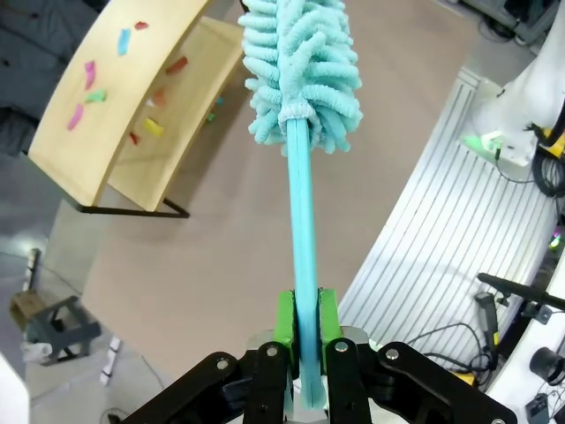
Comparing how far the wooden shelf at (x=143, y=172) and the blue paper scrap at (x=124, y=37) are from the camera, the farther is the wooden shelf.
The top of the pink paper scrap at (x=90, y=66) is 34 cm above the tabletop.
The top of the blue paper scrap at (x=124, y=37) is 34 cm above the tabletop.
